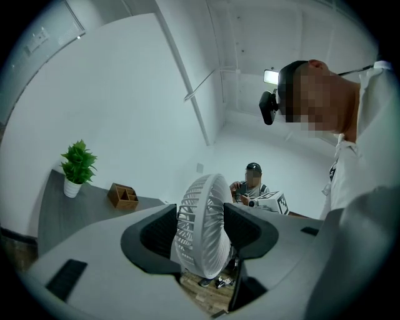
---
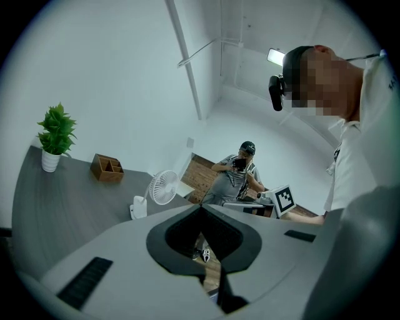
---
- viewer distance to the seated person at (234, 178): 87.7 cm
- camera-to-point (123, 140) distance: 70.8 cm
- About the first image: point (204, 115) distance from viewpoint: 145.4 cm
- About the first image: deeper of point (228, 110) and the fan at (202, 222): point (228, 110)
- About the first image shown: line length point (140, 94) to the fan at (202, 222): 91.1 cm
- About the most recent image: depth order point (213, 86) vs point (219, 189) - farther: point (213, 86)
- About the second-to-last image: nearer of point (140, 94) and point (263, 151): point (140, 94)
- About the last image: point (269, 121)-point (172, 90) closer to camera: point (172, 90)
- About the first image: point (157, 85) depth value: 68.6 cm
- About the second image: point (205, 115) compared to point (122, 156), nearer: point (122, 156)
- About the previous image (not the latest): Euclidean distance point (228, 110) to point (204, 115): 107.8 cm
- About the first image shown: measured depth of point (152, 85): 64.7 cm
